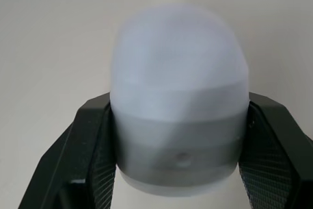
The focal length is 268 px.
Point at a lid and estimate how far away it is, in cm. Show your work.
Position in the image: (177, 72)
Edge pixels: (110, 100), (249, 100)
Apparent size = 249 - 110 = 139 px
Physical size ~ 3.9 cm
Depth = focal length * physical size / apparent size = 268 * 3.9 / 139 = 7.5 cm
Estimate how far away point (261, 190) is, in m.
0.070
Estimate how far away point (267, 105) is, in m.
0.073
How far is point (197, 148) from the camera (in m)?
0.070
